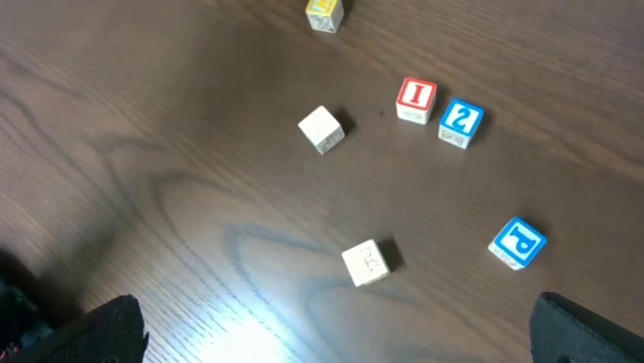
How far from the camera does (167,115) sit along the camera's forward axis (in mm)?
460

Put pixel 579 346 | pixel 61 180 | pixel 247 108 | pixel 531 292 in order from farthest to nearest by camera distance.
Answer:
1. pixel 61 180
2. pixel 247 108
3. pixel 531 292
4. pixel 579 346

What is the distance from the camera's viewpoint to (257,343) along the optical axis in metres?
0.362

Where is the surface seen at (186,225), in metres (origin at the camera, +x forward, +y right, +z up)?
(0.414, -0.140, -0.045)

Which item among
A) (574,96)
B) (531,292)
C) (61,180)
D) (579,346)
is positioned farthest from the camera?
(61,180)

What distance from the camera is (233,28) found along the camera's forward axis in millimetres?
475

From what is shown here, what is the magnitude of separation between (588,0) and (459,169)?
0.716 ft

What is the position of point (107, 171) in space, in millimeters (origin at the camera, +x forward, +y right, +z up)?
(457, -245, 12)

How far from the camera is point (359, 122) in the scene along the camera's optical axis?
40.3cm

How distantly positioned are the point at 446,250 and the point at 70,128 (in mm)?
458

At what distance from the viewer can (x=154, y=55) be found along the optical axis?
19.34 inches

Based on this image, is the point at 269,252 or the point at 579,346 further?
the point at 269,252

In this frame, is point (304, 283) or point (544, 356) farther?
point (304, 283)

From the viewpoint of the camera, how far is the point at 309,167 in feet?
1.315

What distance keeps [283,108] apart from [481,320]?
0.279 metres

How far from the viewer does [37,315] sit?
39.8 cm

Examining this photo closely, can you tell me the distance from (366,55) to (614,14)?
242 millimetres

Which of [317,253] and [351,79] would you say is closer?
[317,253]

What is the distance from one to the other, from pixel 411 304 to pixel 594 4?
34.2 cm

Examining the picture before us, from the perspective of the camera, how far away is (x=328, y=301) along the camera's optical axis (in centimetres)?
35.9

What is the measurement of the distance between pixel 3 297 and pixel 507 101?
0.528m

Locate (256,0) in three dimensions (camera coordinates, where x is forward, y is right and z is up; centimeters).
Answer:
(48.0, -7.9, 21.9)

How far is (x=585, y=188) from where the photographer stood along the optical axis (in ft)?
1.103
